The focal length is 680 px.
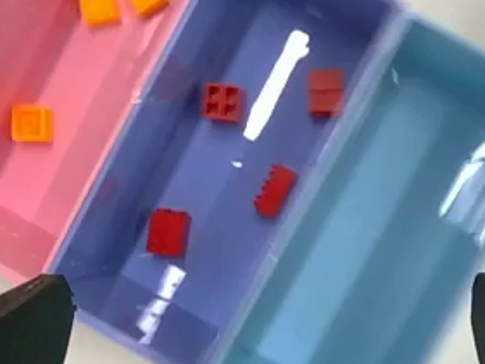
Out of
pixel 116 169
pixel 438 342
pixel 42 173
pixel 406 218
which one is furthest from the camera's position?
pixel 42 173

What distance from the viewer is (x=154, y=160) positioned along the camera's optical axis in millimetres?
323

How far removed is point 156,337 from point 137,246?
69 mm

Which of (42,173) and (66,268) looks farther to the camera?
(42,173)

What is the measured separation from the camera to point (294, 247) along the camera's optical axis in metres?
0.33

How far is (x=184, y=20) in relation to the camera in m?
0.26

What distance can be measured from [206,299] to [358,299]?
74mm

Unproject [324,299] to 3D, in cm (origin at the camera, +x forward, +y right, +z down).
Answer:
(32.4, 4.0, 5.7)

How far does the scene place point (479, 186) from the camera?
1.034ft

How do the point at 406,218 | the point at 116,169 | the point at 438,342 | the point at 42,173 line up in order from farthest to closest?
the point at 42,173 > the point at 406,218 > the point at 116,169 > the point at 438,342

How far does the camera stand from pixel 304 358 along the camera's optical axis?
325 mm

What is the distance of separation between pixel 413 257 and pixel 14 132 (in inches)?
7.88

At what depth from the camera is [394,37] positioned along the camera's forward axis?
0.830 feet

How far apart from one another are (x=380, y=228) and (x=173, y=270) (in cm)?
10.3

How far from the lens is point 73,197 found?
340 mm

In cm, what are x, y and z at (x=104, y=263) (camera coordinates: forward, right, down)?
(32.4, -6.5, 3.9)

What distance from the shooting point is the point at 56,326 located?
0.475 feet

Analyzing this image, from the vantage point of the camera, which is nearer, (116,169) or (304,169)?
(116,169)

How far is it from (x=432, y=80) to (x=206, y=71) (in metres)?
0.11

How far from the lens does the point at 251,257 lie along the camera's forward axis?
32.8cm

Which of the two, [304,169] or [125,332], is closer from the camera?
[125,332]

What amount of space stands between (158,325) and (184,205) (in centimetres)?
6.5

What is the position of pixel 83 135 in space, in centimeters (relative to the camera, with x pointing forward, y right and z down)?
(33.9, -7.7, -2.2)
